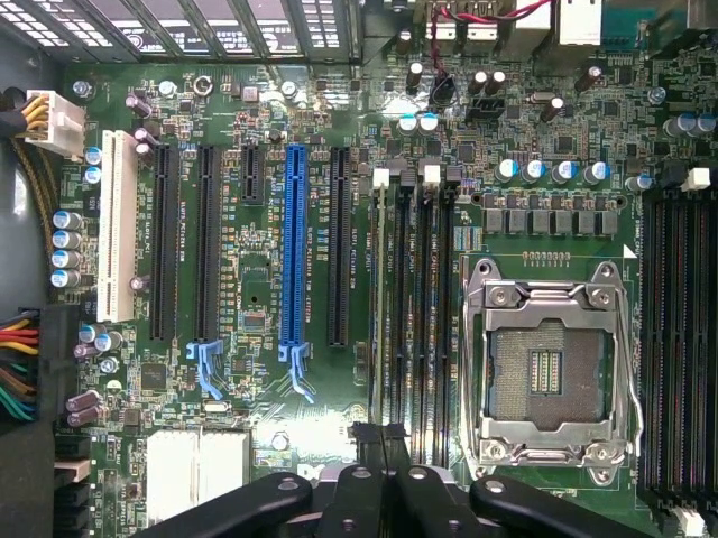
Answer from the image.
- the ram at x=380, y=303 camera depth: 0.201 meters
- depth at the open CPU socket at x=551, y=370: 0.200 meters
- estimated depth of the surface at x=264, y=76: 0.208 meters
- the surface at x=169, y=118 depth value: 0.209 meters
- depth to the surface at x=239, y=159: 0.208 meters
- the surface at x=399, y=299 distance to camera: 0.203 meters
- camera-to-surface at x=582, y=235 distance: 0.203 meters
